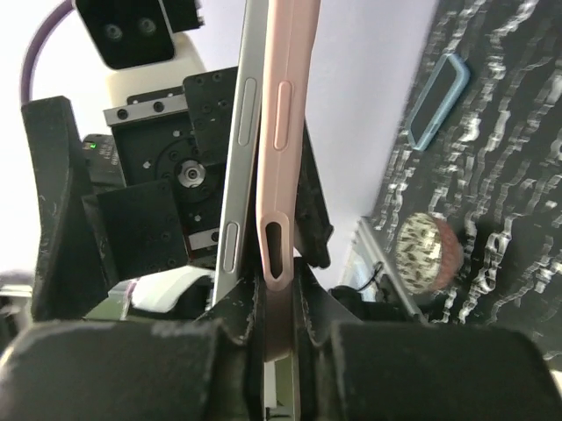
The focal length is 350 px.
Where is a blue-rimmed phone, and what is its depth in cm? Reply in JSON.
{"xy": [448, 81], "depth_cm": 53.5}
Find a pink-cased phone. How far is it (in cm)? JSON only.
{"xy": [291, 17], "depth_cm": 8.4}
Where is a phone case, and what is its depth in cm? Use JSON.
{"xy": [244, 126], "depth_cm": 11.4}
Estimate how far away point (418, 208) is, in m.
0.609
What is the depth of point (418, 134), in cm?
61.2
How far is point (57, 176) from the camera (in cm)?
15.4
